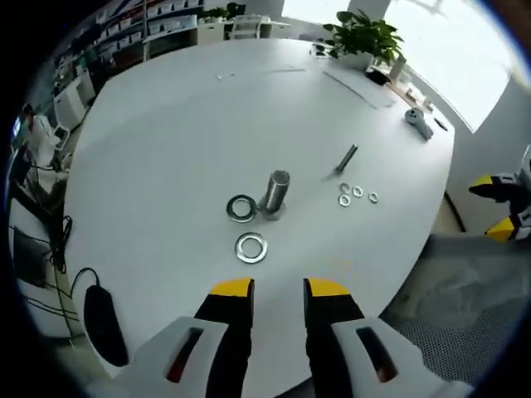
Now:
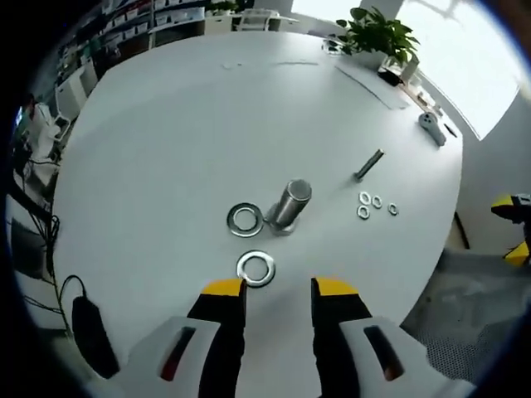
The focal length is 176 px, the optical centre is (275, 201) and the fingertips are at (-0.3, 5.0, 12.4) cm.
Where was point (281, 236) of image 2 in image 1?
[271, 221]
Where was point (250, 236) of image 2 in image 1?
[246, 222]
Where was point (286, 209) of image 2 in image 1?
[273, 195]
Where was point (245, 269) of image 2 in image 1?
[242, 248]
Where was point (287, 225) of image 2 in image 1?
[275, 210]
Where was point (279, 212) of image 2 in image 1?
[268, 199]
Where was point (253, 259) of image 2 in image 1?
[249, 240]
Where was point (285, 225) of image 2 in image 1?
[274, 211]
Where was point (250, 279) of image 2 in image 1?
[247, 258]
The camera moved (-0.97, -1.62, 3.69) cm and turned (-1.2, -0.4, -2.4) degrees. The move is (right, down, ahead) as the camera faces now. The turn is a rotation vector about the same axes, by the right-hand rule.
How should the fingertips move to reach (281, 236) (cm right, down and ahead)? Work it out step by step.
Match in image 1: (271, 221)
Lens distortion: small
With the camera's turn undone = (271, 221) rotated by (1.2, 0.4, 2.4) degrees = (271, 217)
Disparity in y = 217 − 236 = -19 px
Pixels from centre = 217 − 201 = 16 px
Depth = (focal length × move down − pixels from centre × move ahead) / disparity = (176 × (-1.62) − 16 × 3.69) / (-19) = (-285.12 − 59.04) / (-19) = -344.16 / (-19) = 18.1 cm
Right of the camera = (x − centre x) × depth / focal length = (281 − 275) × 18.1 / 176 = 0.6 cm
Down from the camera = (y − centre y) × depth / focal length = (236 − 201) × 18.1 / 176 = 3.6 cm
Offset = (right, down, depth) − fingertips = (0.6, 3.6, 18.1) − (-0.3, 5.0, 12.4) = (0.9, -1.4, 5.7) cm
Is that point where the fingertips would close? no
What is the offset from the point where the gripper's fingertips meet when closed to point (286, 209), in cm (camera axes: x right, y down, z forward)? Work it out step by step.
Match in image 1: (273, 195)
Lens distortion: small
With the camera's turn undone = (273, 195) rotated by (1.2, 0.4, 2.4) degrees = (275, 191)
Disparity in y = 191 − 209 = -18 px
Pixels from centre = 191 − 201 = -10 px
Depth = (focal length × move down − pixels from centre × move ahead) / disparity = (176 × (-1.62) − (-10) × 3.69) / (-18) = (-285.12 − (-36.9)) / (-18) = -248.22 / (-18) = 13.8 cm
Right of the camera = (x − centre x) × depth / focal length = (286 − 275) × 13.8 / 176 = 0.9 cm
Down from the camera = (y − centre y) × depth / focal length = (209 − 201) × 13.8 / 176 = 0.6 cm
Offset = (right, down, depth) − fingertips = (0.9, 0.6, 13.8) − (-0.3, 5.0, 12.4) = (1.2, -4.4, 1.4) cm
Is that point where the fingertips would close? no
